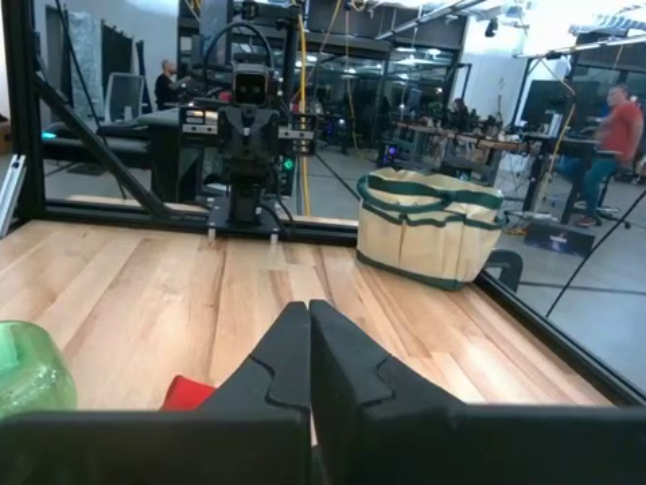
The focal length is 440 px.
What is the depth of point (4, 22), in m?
0.637
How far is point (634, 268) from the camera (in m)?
3.635
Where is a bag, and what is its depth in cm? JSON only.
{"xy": [428, 224], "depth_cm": 60.5}
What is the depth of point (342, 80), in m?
5.845
